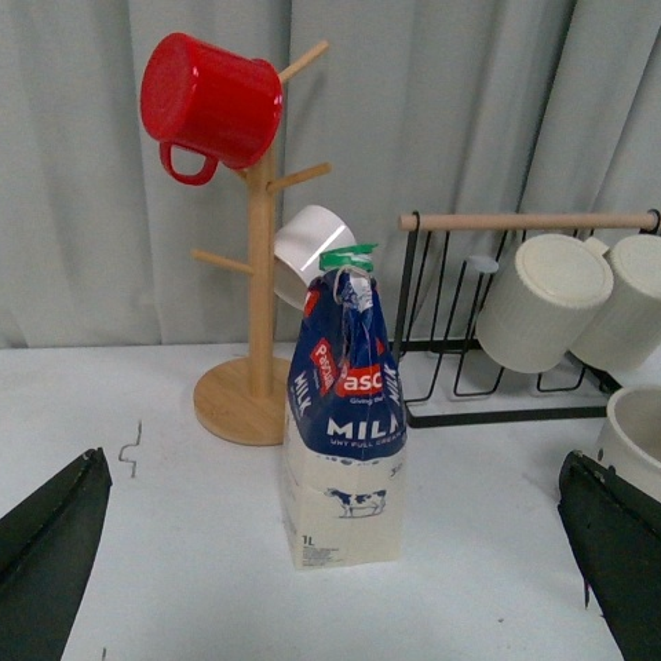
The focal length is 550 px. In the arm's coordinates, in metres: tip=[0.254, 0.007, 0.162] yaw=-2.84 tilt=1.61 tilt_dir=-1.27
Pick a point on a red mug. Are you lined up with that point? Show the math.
Red mug: pixel (211, 102)
Going straight down, the gripper lands: below the picture
Error right in the picture ≈ -0.046 m
Error up in the picture ≈ 0.279 m
Picture right, in the arm's axes = (cos(yaw), sin(yaw)) = (cos(-2.84), sin(-2.84)) = (-0.955, -0.297)
Picture up, in the arm's axes = (-sin(yaw), cos(yaw)) = (0.297, -0.955)
Move = error right × picture right + error up × picture up = -0.046 × (-0.955, -0.297) + 0.279 × (0.297, -0.955) = (0.127, -0.253) m
Goal = tip + move = (0.254, 0.007) + (0.127, -0.253) = (0.381, -0.246) m
Distance to move = √(0.127² + (-0.253)²) = 0.283 m
Lined up (within 0.02 m)? 0.283 ≥ 0.02, so no
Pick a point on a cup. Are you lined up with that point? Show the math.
Cup: pixel (554, 285)
Going straight down, the gripper lands: below the picture
Error right in the picture ≈ 0.209 m
Error up in the picture ≈ 0.304 m
Picture right, in the arm's axes = (cos(yaw), sin(yaw)) = (cos(-2.84), sin(-2.84)) = (-0.955, -0.297)
Picture up, in the arm's axes = (-sin(yaw), cos(yaw)) = (0.297, -0.955)
Move = error right × picture right + error up × picture up = 0.209 × (-0.955, -0.297) + 0.304 × (0.297, -0.955) = (-0.109, -0.352) m
Goal = tip + move = (0.254, 0.007) + (-0.109, -0.352) = (0.145, -0.345) m
Distance to move = √((-0.109)² + (-0.352)²) = 0.368 m
Lined up (within 0.02 m)? 0.368 ≥ 0.02, so no
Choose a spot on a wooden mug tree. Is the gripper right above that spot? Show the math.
Wooden mug tree: pixel (241, 393)
Going straight down, the gripper lands: below the picture
Error right in the picture ≈ -0.028 m
Error up in the picture ≈ 0.357 m
Picture right, in the arm's axes = (cos(yaw), sin(yaw)) = (cos(-2.84), sin(-2.84)) = (-0.955, -0.297)
Picture up, in the arm's axes = (-sin(yaw), cos(yaw)) = (0.297, -0.955)
Move = error right × picture right + error up × picture up = -0.028 × (-0.955, -0.297) + 0.357 × (0.297, -0.955) = (0.133, -0.333) m
Goal = tip + move = (0.254, 0.007) + (0.133, -0.333) = (0.387, -0.326) m
Distance to move = √(0.133² + (-0.333)²) = 0.359 m
Lined up (within 0.02 m)? 0.359 ≥ 0.02, so no
